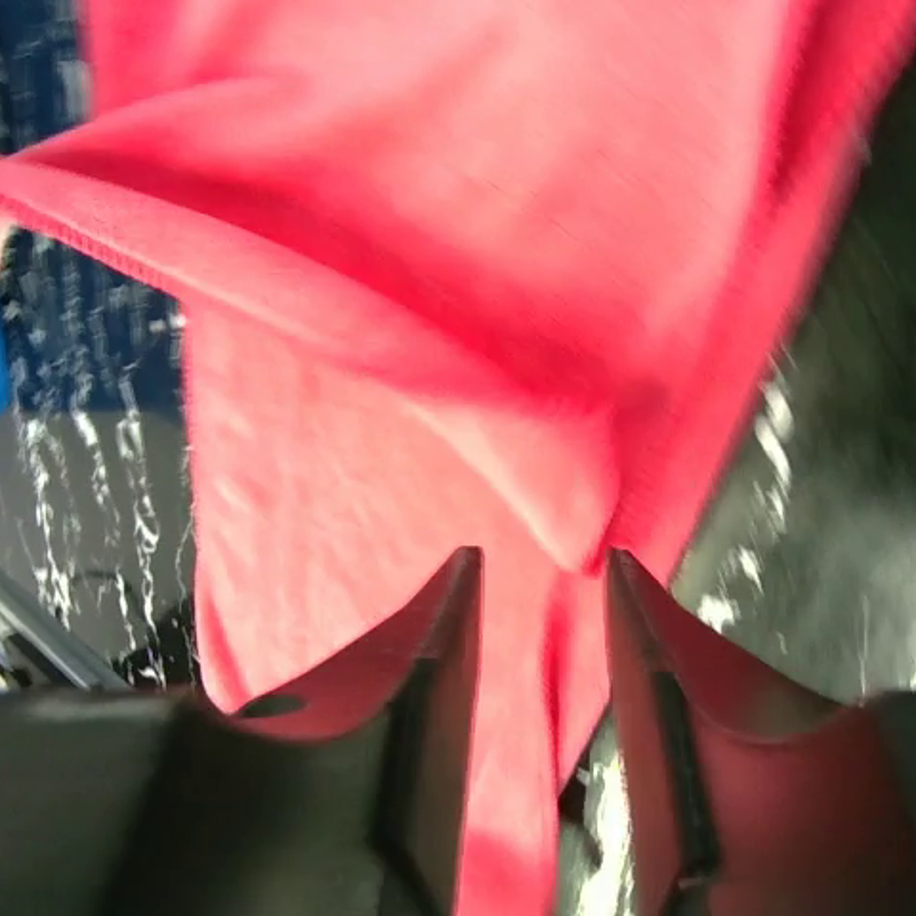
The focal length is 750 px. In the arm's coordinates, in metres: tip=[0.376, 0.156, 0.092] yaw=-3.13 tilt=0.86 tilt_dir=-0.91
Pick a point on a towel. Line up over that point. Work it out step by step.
Towel: pixel (487, 249)
Spot straight below the gripper: (700, 486)
Gap right in the image ≈ -0.069 m
Gap up in the image ≈ 0.067 m
Image right, in the arm's axes = (cos(yaw), sin(yaw)) = (cos(-3.13), sin(-3.13)) = (-1.000, -0.012)
Image up, in the arm's axes = (-sin(yaw), cos(yaw)) = (0.012, -1.000)
Move = gap right * image right + gap up * image up = -0.069 * (-1.000, -0.012) + 0.067 * (0.012, -1.000) = (0.070, -0.066) m
New position = tip + move = (0.376, 0.156) + (0.070, -0.066) = (0.446, 0.090) m
Distance to move = sqrt(0.070^2 + (-0.066)^2) = 0.096 m
Lined up already (within 0.02 m)? 0.096 >= 0.02, so no
